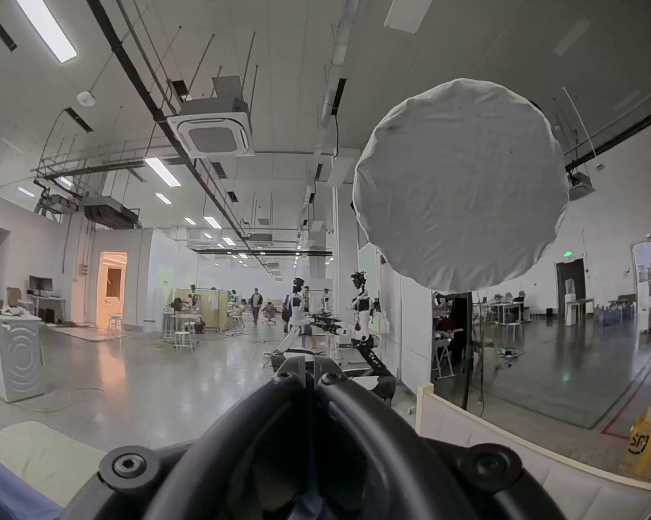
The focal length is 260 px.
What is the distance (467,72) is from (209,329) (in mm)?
8814

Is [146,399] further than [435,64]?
No

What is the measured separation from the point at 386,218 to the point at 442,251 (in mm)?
259

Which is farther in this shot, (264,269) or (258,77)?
(264,269)

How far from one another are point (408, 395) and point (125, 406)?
127.22 inches

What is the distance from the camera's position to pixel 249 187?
790.0cm

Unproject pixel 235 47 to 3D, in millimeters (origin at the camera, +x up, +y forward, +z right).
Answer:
(3643, 3207, -1481)

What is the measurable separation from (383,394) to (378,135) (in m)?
2.54

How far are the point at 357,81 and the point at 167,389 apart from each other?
6.07m

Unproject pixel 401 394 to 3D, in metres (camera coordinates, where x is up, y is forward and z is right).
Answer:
(-1.635, 2.779, 0.932)

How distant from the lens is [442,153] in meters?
0.75

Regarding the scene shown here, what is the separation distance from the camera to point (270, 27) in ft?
9.51

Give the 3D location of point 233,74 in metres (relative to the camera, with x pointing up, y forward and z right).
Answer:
(3.512, 3.808, -1.703)

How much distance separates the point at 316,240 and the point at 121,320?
6.14m

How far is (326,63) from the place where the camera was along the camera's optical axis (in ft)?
12.29

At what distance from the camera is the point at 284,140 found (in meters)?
6.03

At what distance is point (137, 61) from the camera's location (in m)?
2.78

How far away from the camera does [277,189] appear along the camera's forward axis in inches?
314.44

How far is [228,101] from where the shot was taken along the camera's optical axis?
2.58 m

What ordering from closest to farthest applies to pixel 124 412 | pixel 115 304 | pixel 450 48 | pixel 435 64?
pixel 124 412
pixel 450 48
pixel 435 64
pixel 115 304

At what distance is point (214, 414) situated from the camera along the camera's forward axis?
7.403 feet

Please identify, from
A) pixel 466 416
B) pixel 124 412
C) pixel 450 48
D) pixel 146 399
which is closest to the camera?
pixel 466 416
